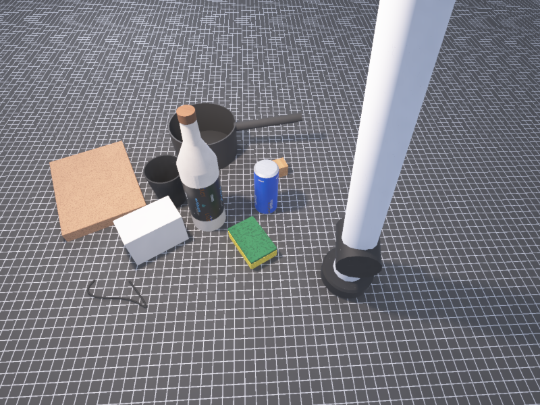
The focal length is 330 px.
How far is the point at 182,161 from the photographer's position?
23.77 inches

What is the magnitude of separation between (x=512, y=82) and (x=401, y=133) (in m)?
1.09

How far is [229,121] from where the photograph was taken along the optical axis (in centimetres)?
90.4

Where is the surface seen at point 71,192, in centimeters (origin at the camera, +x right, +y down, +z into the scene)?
(-46.7, -2.5, 78.6)

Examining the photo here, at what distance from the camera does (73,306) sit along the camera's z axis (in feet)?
2.12

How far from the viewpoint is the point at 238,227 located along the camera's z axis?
2.386 ft

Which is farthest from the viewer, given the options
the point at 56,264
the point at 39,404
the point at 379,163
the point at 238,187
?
the point at 238,187

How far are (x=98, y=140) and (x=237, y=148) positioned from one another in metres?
0.39

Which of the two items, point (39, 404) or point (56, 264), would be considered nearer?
point (39, 404)

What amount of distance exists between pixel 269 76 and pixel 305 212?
0.58m

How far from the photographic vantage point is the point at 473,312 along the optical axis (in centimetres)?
65.1

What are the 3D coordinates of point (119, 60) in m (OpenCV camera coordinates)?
(-0.537, -0.508, 1.195)

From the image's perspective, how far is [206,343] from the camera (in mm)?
609

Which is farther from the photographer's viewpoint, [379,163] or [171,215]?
[171,215]

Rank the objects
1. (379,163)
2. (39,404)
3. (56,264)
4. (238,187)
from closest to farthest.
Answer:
(379,163), (39,404), (56,264), (238,187)

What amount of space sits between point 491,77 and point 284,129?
0.78m

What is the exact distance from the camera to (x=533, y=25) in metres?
1.41

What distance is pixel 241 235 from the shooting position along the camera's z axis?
2.345 feet

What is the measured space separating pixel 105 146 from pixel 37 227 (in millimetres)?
255

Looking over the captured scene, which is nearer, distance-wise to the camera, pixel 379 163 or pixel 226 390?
pixel 379 163

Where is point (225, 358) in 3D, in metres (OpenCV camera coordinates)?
(-0.079, 0.276, 0.594)

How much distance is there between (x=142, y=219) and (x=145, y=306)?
0.17m

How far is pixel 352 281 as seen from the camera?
2.123 feet
